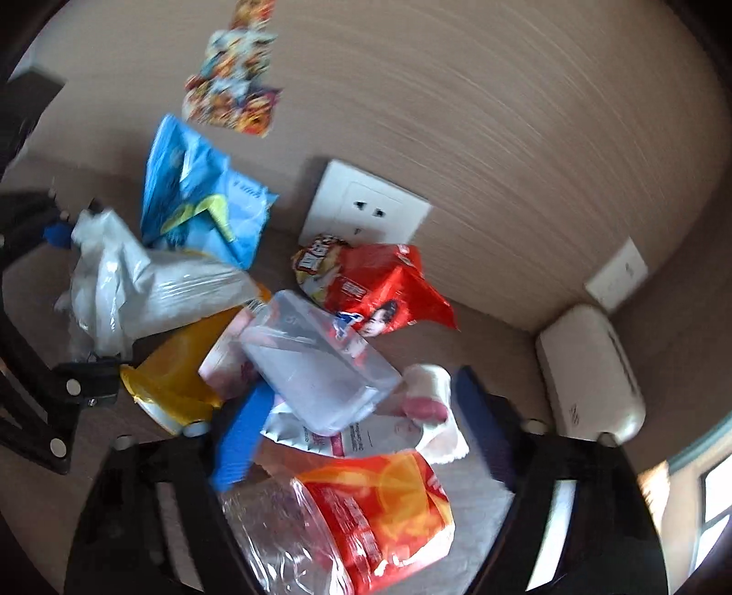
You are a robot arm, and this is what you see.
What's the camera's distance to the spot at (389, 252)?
18.3 cm.
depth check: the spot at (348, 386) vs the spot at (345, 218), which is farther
The spot at (345, 218).
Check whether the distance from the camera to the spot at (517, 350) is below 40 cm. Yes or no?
Yes.
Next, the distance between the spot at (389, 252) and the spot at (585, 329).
24.5 cm.
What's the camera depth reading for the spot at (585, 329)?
24.2 cm.
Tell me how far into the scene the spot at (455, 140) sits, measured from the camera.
17.3 cm.
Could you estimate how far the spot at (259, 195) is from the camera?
17.8 cm.
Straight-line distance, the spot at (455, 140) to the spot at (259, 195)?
14.6 cm.
